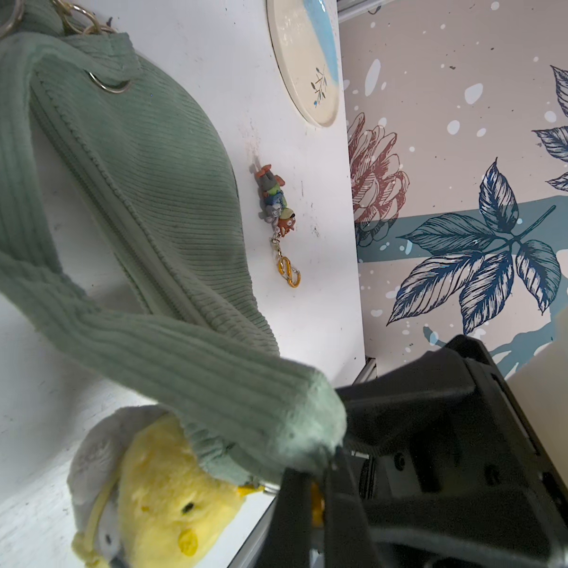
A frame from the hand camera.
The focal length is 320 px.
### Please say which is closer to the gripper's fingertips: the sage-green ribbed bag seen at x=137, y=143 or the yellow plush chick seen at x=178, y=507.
The yellow plush chick

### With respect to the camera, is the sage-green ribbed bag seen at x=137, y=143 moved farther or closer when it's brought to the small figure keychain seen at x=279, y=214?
Farther

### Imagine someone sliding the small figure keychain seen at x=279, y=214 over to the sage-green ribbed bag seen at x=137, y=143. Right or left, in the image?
Left

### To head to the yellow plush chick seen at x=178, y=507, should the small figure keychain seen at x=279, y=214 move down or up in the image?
Down

